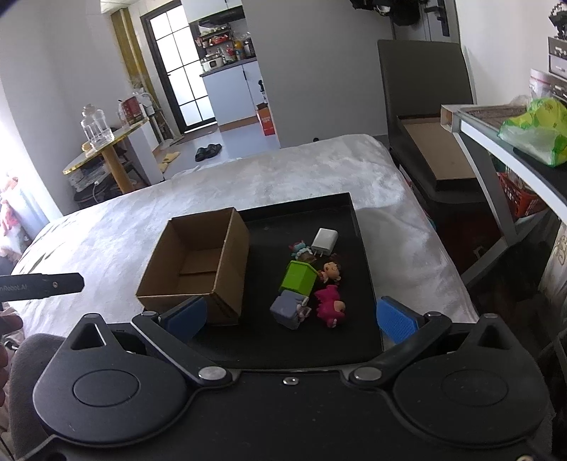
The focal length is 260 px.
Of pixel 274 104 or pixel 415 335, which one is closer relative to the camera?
pixel 415 335

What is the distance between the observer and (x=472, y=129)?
0.29m

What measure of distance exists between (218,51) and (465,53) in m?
2.67

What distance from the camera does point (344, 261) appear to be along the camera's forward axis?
1.427 feet

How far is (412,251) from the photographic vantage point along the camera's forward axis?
40.5cm

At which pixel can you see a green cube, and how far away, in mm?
(298, 278), 380 mm

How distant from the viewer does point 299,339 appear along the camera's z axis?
0.35 m

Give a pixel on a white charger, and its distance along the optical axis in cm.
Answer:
(324, 241), 45.4 cm

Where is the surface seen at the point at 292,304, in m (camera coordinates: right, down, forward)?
(0.002, 0.097, 0.356)

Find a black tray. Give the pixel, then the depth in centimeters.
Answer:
[365, 284], 39.2 centimeters

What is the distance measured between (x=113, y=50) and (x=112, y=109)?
0.65 m

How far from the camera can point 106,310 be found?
470 mm

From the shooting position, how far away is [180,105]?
2947mm

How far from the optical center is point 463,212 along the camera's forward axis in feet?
1.72

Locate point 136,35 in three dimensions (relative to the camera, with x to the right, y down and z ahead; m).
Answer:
(-1.961, -2.519, 2.217)

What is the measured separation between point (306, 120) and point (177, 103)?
2.24 metres

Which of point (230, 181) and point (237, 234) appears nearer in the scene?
point (237, 234)

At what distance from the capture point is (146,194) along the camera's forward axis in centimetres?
88.8

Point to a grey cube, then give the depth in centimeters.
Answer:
(286,307), 35.2 centimeters

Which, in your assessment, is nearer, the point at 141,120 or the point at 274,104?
the point at 141,120

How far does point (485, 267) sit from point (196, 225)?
2.383 feet
